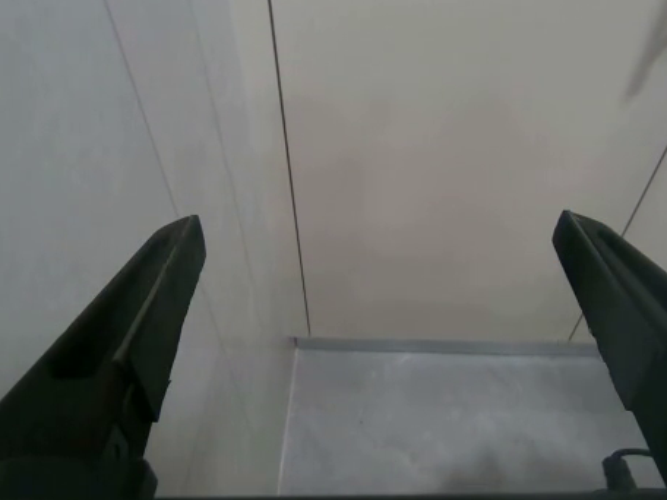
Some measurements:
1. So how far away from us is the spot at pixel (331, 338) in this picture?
About 79.7 cm.
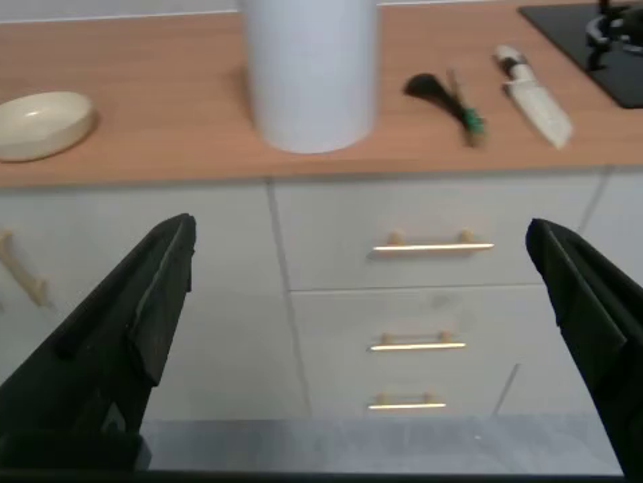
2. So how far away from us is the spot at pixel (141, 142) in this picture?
About 45.5 cm.
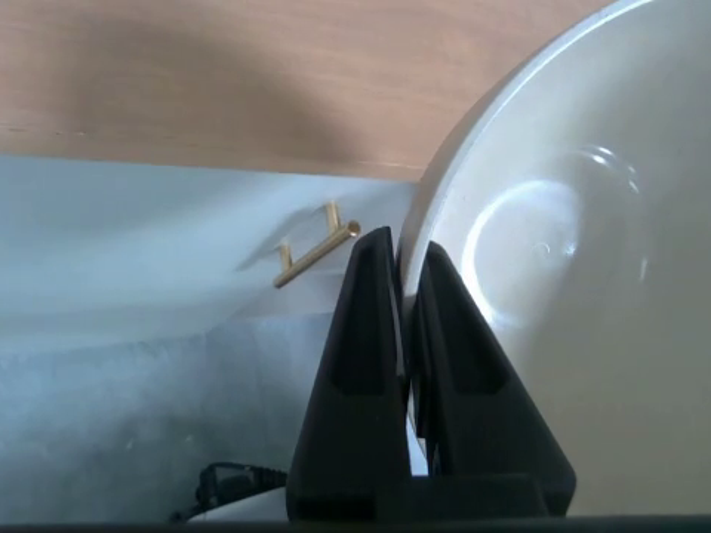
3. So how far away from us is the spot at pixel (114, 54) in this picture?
About 17.7 cm.
